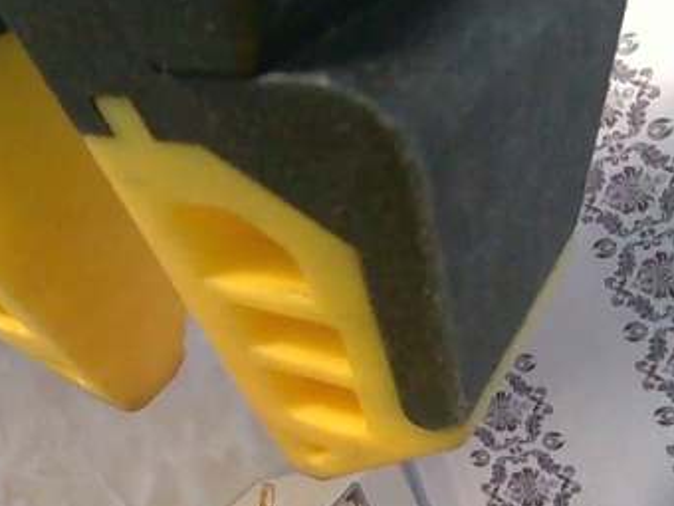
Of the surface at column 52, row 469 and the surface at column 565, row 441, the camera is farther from the surface at column 565, row 441.
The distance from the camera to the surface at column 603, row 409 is 0.561 m.
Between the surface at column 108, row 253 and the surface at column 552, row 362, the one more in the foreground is the surface at column 108, row 253.
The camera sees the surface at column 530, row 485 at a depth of 0.584 m.
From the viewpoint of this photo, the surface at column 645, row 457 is 0.550 m away.
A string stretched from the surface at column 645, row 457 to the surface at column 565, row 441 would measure 0.052 m.
